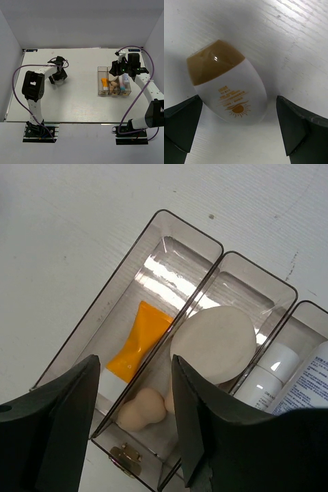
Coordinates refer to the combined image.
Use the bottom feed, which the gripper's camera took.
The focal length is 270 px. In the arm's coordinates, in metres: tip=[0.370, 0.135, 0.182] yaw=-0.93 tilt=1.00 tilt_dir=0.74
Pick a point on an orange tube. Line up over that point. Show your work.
Orange tube: at (136, 337)
Where the gripper would land: (161, 361)
Gap right in the image ≈ -0.025 m
Gap up in the image ≈ 0.026 m
Image right, in the arm's axes = (cos(yaw), sin(yaw)) = (cos(-0.93), sin(-0.93)) = (0.598, -0.802)
Image up, in the arm's axes = (-sin(yaw), cos(yaw)) = (0.802, 0.598)
Move = gap right × image right + gap up × image up = -0.025 × (0.598, -0.802) + 0.026 × (0.802, 0.598) = (0.006, 0.036) m
New position = tip + move = (0.370, 0.135) + (0.006, 0.036) = (0.376, 0.171) m
Length of the move = √(0.006² + 0.036²) = 0.036 m
Lined up before moving (within 0.02 m)? 0.036 ≥ 0.02, so no
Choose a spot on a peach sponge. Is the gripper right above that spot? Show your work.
Peach sponge: at (143, 411)
Where the gripper would land: (161, 361)
Gap right in the image ≈ -0.016 m
Gap up in the image ≈ -0.052 m
Image right, in the arm's axes = (cos(yaw), sin(yaw)) = (cos(-0.93), sin(-0.93)) = (0.598, -0.802)
Image up, in the arm's axes = (-sin(yaw), cos(yaw)) = (0.802, 0.598)
Move = gap right × image right + gap up × image up = -0.016 × (0.598, -0.802) + (-0.052) × (0.802, 0.598) = (-0.051, -0.018) m
New position = tip + move = (0.370, 0.135) + (-0.051, -0.018) = (0.319, 0.117) m
Length of the move = √((-0.051)² + (-0.018)²) = 0.054 m
Lined up (within 0.02 m)? 0.054 ≥ 0.02, so no
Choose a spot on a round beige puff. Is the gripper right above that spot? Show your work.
Round beige puff: at (214, 343)
Where the gripper would land: (161, 361)
Gap right in the image ≈ 0.055 m
Gap up in the image ≈ 0.019 m
Image right, in the arm's axes = (cos(yaw), sin(yaw)) = (cos(-0.93), sin(-0.93)) = (0.598, -0.802)
Image up, in the arm's axes = (-sin(yaw), cos(yaw)) = (0.802, 0.598)
Move = gap right × image right + gap up × image up = 0.055 × (0.598, -0.802) + 0.019 × (0.802, 0.598) = (0.048, -0.033) m
New position = tip + move = (0.370, 0.135) + (0.048, -0.033) = (0.418, 0.102) m
Length of the move = √(0.048² + (-0.033)²) = 0.058 m
Lined up (within 0.02 m)? 0.058 ≥ 0.02, so no
